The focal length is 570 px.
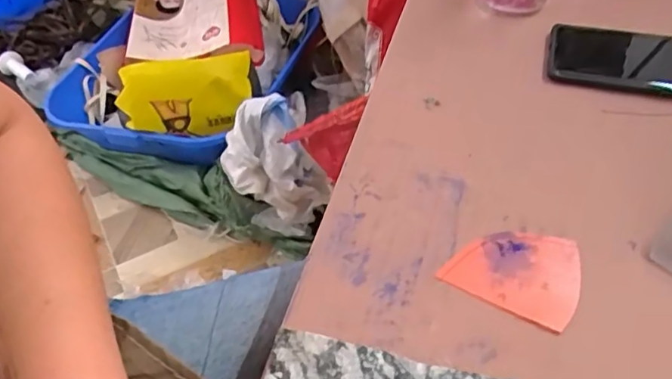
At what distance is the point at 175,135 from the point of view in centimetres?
115.3

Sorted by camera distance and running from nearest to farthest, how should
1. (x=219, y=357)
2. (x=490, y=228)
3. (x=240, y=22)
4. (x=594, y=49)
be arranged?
1. (x=490, y=228)
2. (x=219, y=357)
3. (x=594, y=49)
4. (x=240, y=22)

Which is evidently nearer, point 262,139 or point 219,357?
point 219,357

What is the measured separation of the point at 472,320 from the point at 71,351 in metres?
0.223

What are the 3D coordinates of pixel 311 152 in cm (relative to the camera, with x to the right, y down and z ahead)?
(-3.8, -5.8, 90.0)

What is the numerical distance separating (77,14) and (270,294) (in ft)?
4.773

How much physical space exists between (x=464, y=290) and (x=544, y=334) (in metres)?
0.052

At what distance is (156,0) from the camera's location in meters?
1.382

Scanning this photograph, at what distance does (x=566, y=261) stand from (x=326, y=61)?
108.3 cm

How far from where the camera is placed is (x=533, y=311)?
34.9 cm

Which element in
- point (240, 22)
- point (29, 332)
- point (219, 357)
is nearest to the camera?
point (29, 332)

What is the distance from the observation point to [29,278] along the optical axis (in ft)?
0.982

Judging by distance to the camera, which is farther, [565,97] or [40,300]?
[565,97]

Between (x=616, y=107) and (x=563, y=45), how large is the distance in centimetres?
9.1

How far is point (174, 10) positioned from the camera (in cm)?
137.3

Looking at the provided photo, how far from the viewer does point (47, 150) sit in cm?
35.2

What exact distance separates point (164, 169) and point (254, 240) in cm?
27.4

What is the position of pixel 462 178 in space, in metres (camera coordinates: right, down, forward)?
(0.092, -0.008, 0.419)

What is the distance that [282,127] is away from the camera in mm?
1009

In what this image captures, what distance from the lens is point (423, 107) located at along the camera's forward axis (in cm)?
46.6

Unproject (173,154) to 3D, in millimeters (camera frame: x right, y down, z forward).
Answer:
(-351, -75, 1234)

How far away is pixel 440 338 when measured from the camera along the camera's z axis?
341 millimetres

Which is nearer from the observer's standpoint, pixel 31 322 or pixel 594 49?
pixel 31 322
